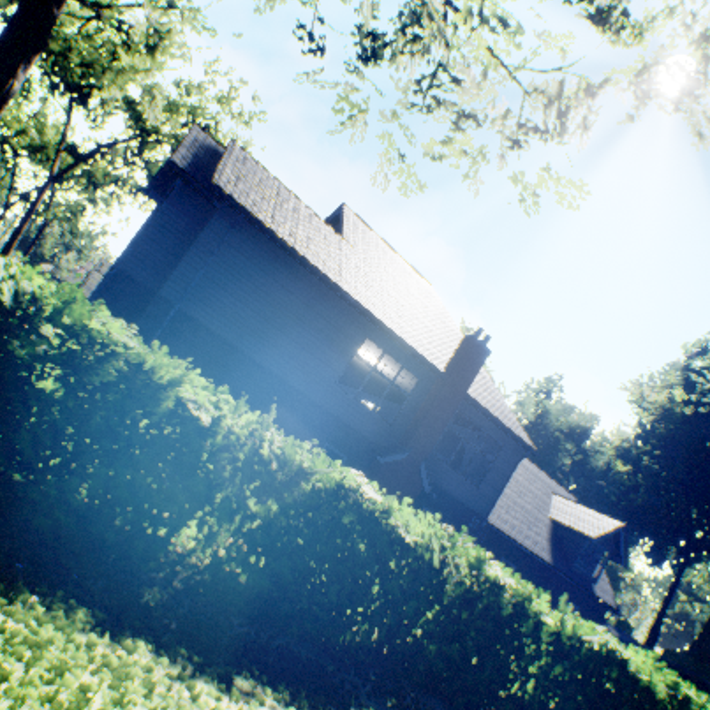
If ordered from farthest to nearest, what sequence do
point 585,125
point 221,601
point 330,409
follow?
point 330,409, point 585,125, point 221,601

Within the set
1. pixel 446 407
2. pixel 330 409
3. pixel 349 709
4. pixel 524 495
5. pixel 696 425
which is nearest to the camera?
pixel 349 709

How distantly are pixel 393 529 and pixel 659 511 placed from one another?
5228cm

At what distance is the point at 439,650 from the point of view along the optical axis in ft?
30.1

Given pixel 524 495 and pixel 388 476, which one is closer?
pixel 388 476

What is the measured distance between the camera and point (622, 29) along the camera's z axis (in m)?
7.64

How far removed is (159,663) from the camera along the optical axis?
509 cm

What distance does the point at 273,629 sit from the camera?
25.1 ft

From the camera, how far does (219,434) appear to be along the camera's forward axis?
291 inches

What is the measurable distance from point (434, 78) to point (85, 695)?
8.87 meters

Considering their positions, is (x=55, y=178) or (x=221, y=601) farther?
(x=55, y=178)

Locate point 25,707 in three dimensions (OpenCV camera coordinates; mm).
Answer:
(-2181, 2339, 3639)

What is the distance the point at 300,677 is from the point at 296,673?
6 cm

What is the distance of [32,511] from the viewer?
616 centimetres

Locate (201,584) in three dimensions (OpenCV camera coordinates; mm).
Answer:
(-2118, 3180, 7665)

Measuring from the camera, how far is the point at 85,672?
14.3 ft

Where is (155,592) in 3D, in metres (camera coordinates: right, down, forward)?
(-2.29, 2.75, 6.37)

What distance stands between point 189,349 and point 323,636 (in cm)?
1038

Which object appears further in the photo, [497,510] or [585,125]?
[497,510]

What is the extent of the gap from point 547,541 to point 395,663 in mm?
18058

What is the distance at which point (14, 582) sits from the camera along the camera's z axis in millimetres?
4993

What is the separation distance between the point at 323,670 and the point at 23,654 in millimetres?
4207

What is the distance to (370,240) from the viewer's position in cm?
2348
